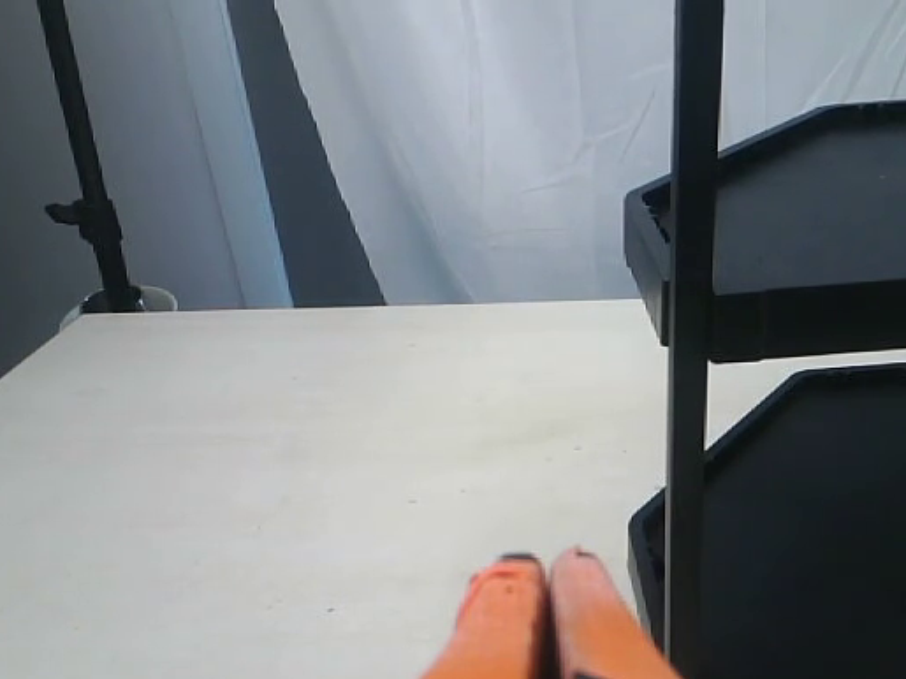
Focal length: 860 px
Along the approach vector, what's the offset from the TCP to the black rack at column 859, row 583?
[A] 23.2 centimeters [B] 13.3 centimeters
A
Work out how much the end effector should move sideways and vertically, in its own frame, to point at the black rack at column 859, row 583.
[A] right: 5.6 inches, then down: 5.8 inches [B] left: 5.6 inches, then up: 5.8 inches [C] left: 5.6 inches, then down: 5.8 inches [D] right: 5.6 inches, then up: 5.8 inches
A
